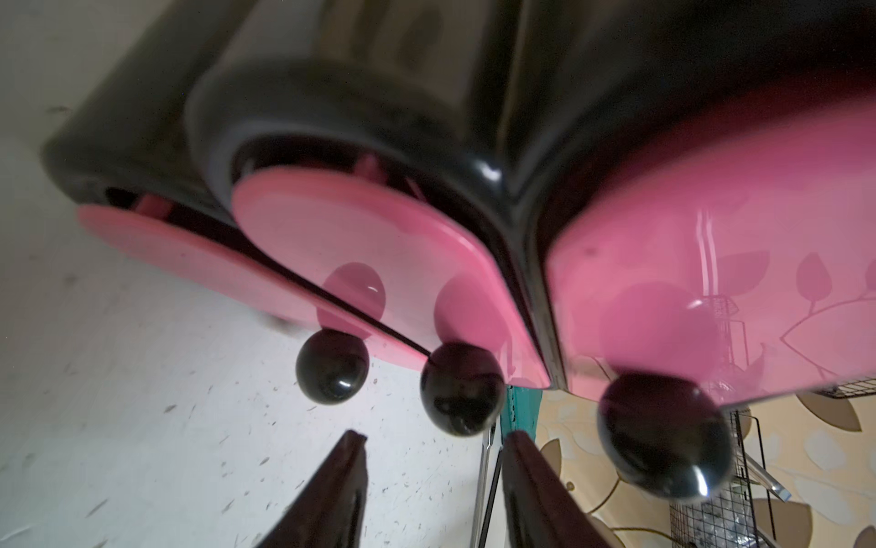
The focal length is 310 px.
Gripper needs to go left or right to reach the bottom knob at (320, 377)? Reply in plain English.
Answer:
The bottom knob at (320, 377) is positioned to the gripper's left.
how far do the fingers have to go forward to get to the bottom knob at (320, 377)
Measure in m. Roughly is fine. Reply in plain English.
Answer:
In the gripper's forward direction, the gap from the tips to the bottom knob at (320, 377) measures 0.03 m.
